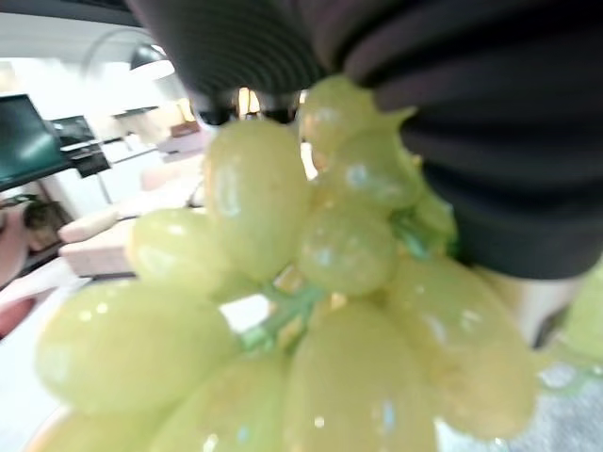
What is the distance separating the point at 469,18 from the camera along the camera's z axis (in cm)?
4.3

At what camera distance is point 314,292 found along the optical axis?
63 millimetres

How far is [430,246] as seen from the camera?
2.54 inches

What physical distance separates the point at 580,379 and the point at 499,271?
0.06 meters

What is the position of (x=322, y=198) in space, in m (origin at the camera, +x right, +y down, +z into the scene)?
(0.003, -0.009, 0.065)

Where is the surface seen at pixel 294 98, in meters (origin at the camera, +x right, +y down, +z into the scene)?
(-0.003, -0.035, 0.073)

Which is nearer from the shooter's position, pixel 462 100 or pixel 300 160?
pixel 462 100

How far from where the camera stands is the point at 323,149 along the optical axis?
0.240ft

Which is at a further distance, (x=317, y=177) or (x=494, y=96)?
(x=317, y=177)

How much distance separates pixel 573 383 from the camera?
0.283 ft

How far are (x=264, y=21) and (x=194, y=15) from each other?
0.01 m

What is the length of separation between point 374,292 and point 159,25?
0.07 m

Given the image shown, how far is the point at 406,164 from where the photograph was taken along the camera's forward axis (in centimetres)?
6.2

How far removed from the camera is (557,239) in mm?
48

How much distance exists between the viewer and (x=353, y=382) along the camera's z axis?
47 mm
